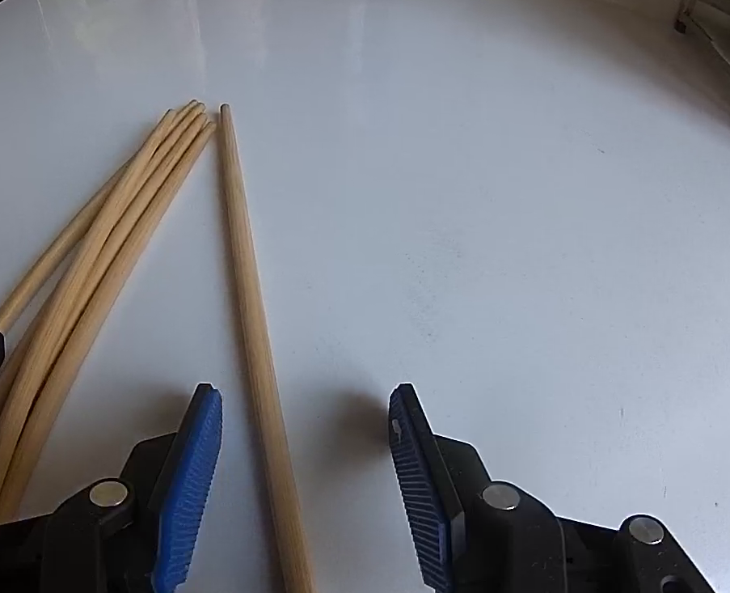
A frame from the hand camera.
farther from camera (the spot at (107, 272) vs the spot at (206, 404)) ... spot at (107, 272)
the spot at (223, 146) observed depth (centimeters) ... 19
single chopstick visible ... 1.
